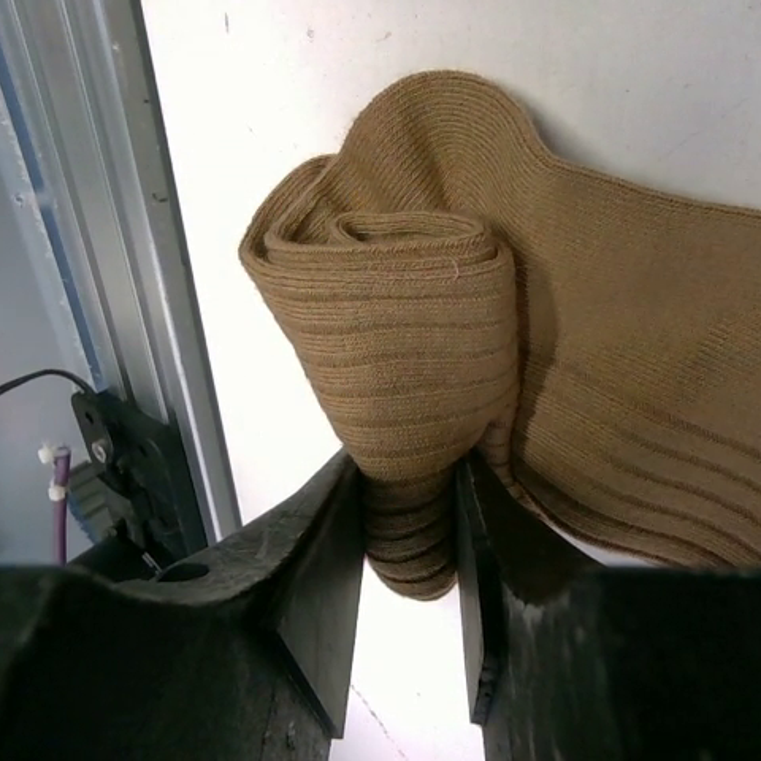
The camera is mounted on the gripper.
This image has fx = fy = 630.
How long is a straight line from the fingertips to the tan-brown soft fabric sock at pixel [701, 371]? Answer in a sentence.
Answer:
The gap is 2.7 inches.
